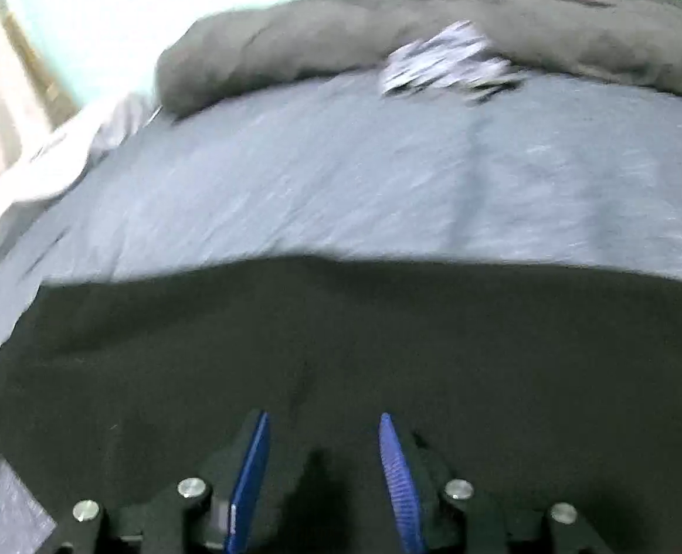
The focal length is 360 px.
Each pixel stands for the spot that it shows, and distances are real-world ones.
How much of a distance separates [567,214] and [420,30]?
1.467 feet

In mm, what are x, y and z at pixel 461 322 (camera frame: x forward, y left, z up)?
(160, -56, -20)

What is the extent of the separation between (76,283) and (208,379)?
174 mm

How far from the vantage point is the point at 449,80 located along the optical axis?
423 millimetres

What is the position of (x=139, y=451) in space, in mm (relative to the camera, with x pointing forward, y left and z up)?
(128, 90, -75)

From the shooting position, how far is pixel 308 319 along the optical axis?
0.173m

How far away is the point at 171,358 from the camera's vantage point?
0.167 metres

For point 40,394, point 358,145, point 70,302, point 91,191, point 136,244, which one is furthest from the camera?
point 91,191

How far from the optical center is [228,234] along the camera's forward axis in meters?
0.242

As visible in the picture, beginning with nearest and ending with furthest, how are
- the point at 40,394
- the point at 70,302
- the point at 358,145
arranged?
the point at 40,394, the point at 70,302, the point at 358,145

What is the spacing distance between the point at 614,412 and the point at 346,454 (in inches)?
4.79

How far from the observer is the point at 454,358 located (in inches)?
5.82

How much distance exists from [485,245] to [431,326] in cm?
8.2

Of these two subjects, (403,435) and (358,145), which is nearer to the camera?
(403,435)

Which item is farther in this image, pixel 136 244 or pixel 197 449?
pixel 136 244

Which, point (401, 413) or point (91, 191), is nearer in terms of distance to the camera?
point (401, 413)

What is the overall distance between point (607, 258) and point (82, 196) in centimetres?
53.2

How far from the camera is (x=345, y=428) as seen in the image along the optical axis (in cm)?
13.3

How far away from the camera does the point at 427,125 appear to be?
13.03 inches

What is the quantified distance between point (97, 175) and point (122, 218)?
0.596 feet

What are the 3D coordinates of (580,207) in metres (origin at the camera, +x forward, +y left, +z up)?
(0.229, -0.183, 0.060)

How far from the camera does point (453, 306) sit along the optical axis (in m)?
0.168

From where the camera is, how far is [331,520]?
0.351 ft
